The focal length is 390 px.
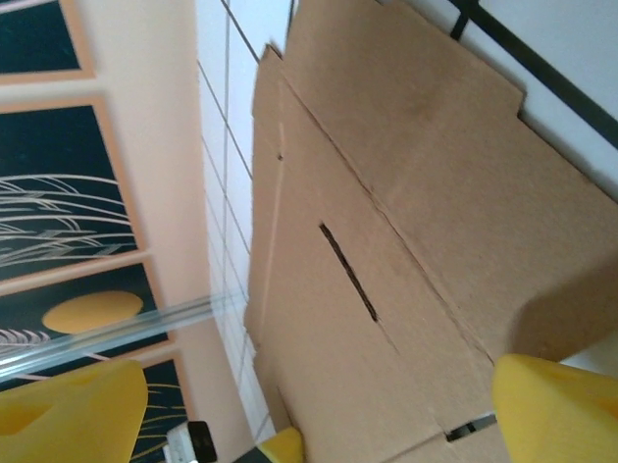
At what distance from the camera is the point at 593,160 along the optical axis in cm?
7.9

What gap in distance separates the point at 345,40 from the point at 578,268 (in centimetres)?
11.2

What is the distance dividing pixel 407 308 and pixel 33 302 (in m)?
0.751

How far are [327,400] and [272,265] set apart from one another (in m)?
0.110

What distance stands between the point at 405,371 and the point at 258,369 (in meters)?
0.363

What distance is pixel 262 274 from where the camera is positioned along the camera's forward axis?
0.345 m

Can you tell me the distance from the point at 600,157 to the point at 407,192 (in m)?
0.063

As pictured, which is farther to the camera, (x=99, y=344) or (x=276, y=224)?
(x=99, y=344)

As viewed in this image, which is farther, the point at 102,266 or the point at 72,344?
the point at 72,344

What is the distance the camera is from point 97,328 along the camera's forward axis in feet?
2.765

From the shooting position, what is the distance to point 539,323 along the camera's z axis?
0.322ft

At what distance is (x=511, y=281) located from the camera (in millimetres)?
103

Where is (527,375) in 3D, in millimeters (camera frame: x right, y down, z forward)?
(45, 29, 78)

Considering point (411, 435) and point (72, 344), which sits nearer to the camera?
point (411, 435)

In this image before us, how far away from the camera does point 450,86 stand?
0.108 meters

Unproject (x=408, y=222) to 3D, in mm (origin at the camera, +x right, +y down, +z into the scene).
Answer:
(36, -3, 139)

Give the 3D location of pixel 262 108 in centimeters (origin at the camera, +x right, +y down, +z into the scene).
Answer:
(-3.0, -7.8, 24.7)

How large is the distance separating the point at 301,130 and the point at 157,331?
809mm

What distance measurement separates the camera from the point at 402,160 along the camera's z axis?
0.134 m

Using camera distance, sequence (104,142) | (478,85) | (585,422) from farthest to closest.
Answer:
(104,142) → (478,85) → (585,422)

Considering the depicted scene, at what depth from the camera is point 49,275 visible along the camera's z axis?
638mm

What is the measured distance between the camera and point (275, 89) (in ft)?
0.730

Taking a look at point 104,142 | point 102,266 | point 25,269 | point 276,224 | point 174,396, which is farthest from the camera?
point 174,396
